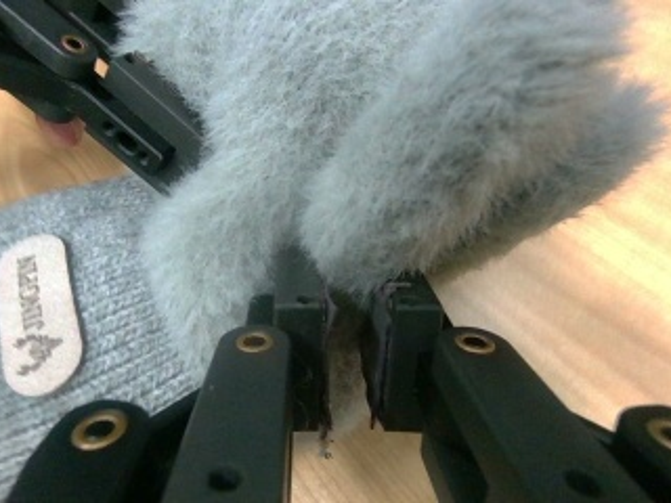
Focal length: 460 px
The distance from the camera to the small pale oval label at 38,315 comes out to 17 centimeters.
As for the spot at 477,76 and the spot at 630,277, the farther away is the spot at 630,277.
The offset in depth of the spot at 319,472 relative to the spot at 422,221 is 6 centimeters.
In camera coordinates, the spot at 514,210 has a depth of 9 centimeters.
The distance from the camera to the spot at 487,22 is 7 centimeters.
